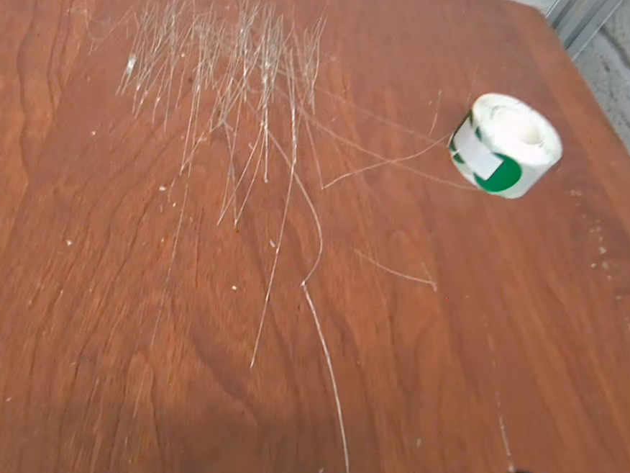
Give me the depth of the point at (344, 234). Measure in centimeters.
22.3 cm
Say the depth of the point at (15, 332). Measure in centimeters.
15.3 cm
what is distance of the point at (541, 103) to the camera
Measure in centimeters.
35.9 cm
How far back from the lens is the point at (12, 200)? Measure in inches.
7.0 in
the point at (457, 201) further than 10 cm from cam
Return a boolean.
true
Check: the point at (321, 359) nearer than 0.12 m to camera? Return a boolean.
false
